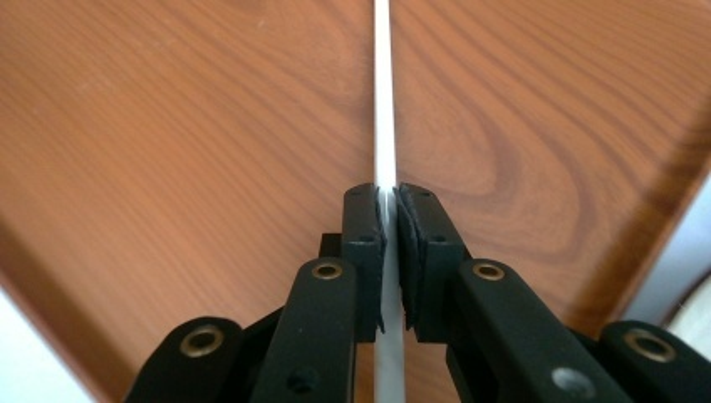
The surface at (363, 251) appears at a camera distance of 8 centimeters.
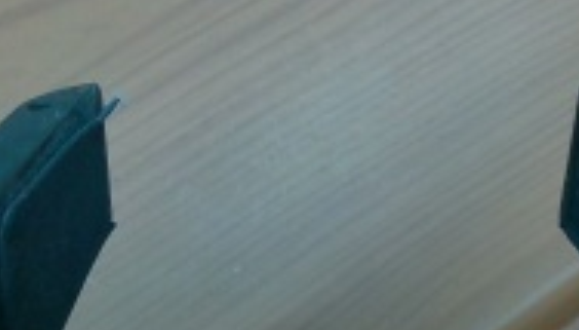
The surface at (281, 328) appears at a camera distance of 14 centimeters.
